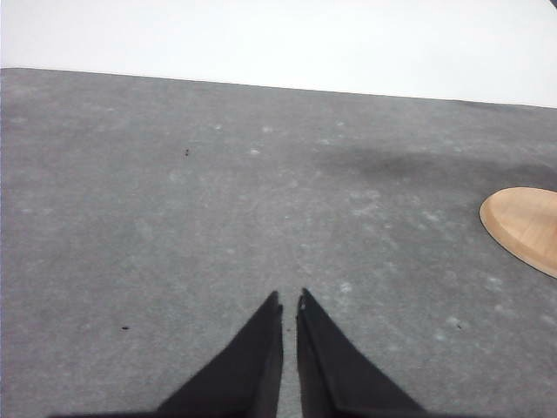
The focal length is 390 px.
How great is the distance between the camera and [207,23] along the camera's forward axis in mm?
649

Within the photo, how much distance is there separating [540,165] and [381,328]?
402 mm

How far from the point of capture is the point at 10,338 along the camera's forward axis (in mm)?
231

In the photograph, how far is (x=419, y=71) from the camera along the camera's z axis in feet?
2.361

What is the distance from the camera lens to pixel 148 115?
0.536 metres

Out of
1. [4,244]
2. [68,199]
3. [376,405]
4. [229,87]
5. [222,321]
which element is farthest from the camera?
[229,87]

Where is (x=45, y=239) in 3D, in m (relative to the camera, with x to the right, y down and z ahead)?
(-0.188, 0.024, 0.306)

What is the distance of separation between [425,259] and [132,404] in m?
0.242

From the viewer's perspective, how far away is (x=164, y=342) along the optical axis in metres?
0.240

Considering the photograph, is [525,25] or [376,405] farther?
[525,25]

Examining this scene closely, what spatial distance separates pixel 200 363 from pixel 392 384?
0.583 ft

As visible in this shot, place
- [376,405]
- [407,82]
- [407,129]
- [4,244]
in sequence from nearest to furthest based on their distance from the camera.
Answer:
[376,405], [4,244], [407,129], [407,82]

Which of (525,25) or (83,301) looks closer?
(83,301)

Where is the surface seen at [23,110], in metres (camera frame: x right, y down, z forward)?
(-0.342, -0.126, 0.508)

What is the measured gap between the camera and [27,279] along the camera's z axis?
0.888 ft

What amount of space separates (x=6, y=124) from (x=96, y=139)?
0.112 metres

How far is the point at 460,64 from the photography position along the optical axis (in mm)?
718

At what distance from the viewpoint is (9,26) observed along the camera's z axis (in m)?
0.624

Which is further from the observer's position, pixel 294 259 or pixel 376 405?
pixel 294 259

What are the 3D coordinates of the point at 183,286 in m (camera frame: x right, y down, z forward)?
(-0.075, 0.055, 0.279)

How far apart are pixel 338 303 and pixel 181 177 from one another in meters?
0.218

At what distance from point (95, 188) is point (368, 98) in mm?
496

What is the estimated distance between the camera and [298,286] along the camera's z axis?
0.291 m
